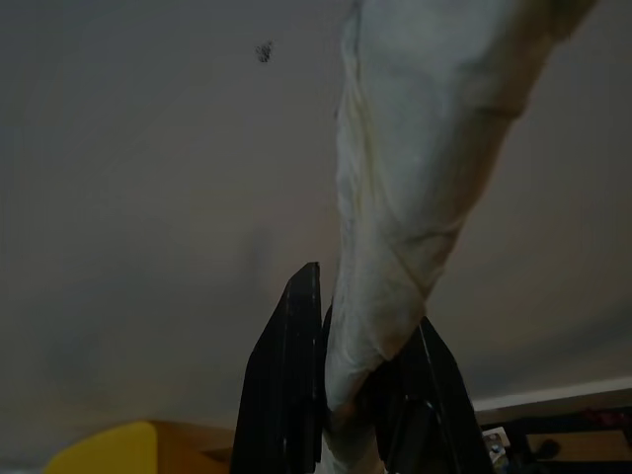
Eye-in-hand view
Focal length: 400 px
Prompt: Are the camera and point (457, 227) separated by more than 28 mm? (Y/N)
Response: Y

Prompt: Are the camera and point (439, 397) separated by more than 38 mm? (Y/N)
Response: Y

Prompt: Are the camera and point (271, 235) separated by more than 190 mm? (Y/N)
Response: Y

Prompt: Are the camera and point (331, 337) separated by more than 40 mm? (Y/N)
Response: Y

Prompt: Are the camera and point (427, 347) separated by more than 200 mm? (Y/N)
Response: N

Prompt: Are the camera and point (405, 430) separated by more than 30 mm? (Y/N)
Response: Y

